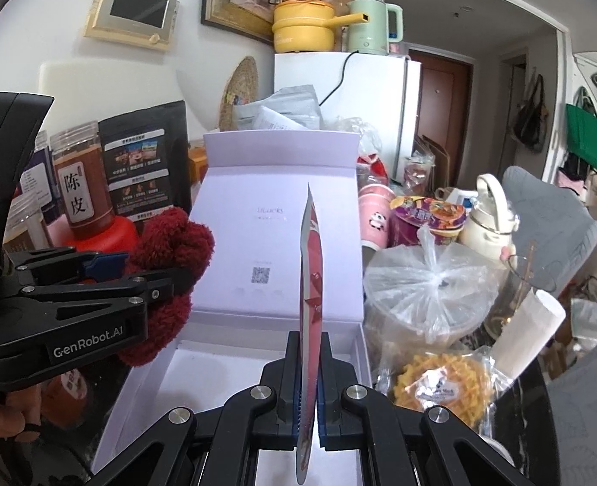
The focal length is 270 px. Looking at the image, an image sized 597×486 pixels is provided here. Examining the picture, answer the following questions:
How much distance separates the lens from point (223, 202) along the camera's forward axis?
34.4 cm

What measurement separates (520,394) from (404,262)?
240mm

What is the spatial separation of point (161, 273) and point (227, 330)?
0.16m

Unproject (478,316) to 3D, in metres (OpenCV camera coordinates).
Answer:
(0.179, 0.069, 0.214)

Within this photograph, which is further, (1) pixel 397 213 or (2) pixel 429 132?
(2) pixel 429 132

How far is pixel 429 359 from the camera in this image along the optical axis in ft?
0.71

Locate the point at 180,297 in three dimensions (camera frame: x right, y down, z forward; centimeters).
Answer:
(-7.3, 3.2, 15.0)

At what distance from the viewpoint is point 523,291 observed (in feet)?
0.80

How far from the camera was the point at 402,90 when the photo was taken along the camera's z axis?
740 millimetres

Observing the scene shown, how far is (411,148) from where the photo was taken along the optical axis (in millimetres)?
832

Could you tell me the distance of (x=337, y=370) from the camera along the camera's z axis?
88 millimetres

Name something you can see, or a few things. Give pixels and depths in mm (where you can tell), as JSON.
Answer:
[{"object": "flat red packet", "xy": [311, 276]}, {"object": "bagged waffle", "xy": [439, 384], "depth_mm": 193}, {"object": "open white box", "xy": [244, 362], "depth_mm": 272}]

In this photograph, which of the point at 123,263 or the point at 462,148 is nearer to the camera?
the point at 123,263

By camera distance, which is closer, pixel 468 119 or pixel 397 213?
pixel 397 213

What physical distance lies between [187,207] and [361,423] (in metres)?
0.34

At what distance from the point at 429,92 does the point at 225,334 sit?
12.523 feet

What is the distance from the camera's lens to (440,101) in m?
2.86

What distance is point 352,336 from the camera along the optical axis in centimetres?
26.6
